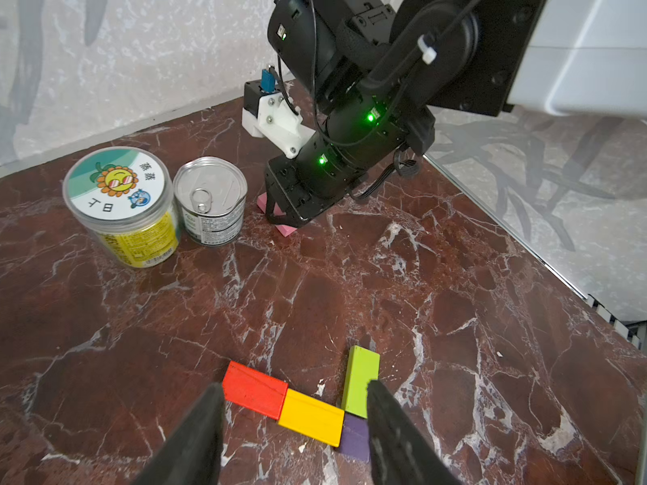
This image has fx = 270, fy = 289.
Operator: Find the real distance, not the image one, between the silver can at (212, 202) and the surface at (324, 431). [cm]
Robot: 23.5
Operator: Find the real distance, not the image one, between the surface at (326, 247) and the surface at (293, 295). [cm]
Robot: 8.1
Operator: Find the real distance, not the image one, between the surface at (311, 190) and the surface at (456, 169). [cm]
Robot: 44.5
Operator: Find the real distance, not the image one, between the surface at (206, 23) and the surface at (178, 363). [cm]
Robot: 42.4
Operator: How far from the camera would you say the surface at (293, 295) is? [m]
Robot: 0.320
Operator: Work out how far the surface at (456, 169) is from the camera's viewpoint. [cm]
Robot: 59.7
